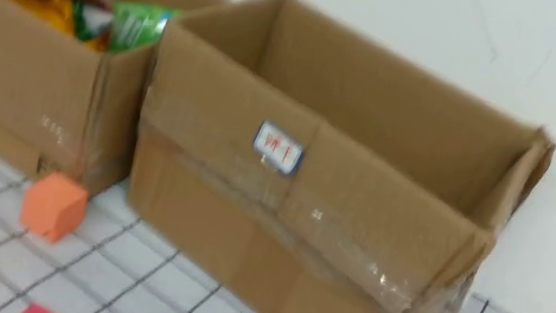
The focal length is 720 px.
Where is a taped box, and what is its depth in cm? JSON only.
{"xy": [332, 232], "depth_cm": 49.7}
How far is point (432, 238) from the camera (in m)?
0.457
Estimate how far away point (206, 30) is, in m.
0.581
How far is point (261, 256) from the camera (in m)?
0.559
